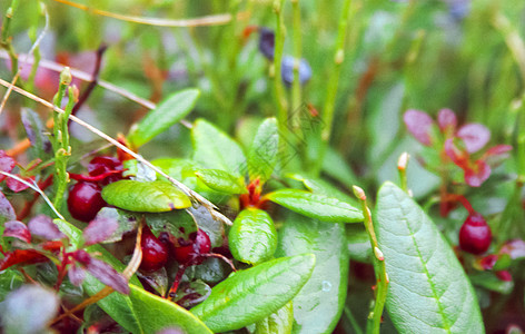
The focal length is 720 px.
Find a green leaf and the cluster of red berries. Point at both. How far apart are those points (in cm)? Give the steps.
Green leaf: at (316, 206), depth ≈ 15.5 cm
Cluster of red berries: at (179, 252), depth ≈ 14.8 cm
Offset in the image plane ≈ 3.0 cm
Depth offset = 15.5 − 14.8 = 0.7 cm
Distance = √(offset in the image plane² + depth offset²) = √(3.0² + 0.7²) = 3.1 cm
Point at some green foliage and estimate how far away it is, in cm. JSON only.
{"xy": [145, 196], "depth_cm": 14.4}
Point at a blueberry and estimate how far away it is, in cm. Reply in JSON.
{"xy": [290, 70], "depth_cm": 22.8}
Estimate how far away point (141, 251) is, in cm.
14.5
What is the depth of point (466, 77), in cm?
28.9
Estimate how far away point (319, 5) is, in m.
0.28
